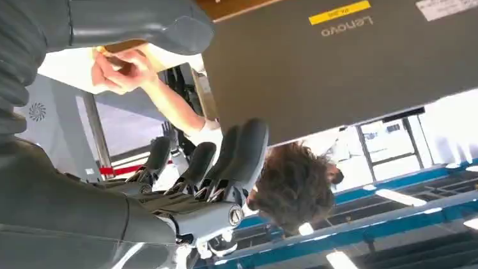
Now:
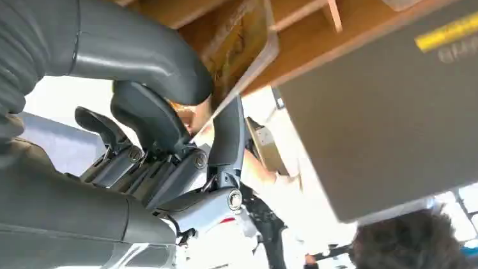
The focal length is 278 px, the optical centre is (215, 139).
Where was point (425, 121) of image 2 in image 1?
[301, 84]
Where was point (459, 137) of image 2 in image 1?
[319, 97]
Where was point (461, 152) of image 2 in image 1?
[317, 108]
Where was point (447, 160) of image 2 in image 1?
[308, 113]
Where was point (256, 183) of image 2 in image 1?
[189, 127]
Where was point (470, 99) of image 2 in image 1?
[332, 69]
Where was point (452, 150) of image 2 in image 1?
[313, 106]
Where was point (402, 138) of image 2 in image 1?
[283, 95]
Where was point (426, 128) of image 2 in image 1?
[300, 89]
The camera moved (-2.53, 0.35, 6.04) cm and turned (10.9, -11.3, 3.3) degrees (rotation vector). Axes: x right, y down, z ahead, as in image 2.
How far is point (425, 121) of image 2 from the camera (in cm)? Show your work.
In image 1: (301, 84)
Lens distortion: small
With the camera's turn undone = (301, 84) rotated by (-10.9, 11.3, -3.3) degrees = (361, 129)
Disparity in x = 361 - 425 = -64 px
Pixels from centre = 361 - 215 = 146 px
Depth = (focal length · move right - pixels from centre · move ahead) / disparity = (278 · (-2.53) - 146 · 6.04) / (-64) = (-703.34 - 881.84) / (-64) = -1585.18 / (-64) = 24.8 cm
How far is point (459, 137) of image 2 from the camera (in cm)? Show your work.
In image 1: (319, 97)
Lens distortion: small
With the camera's turn undone = (319, 97) rotated by (-10.9, 11.3, -3.3) degrees = (384, 141)
Disparity in x = 384 - 459 = -75 px
Pixels from centre = 384 - 215 = 169 px
Depth = (focal length · move right - pixels from centre · move ahead) / disparity = (278 · (-2.53) - 169 · 6.04) / (-75) = (-703.34 - 1020.76) / (-75) = -1724.1 / (-75) = 23.0 cm
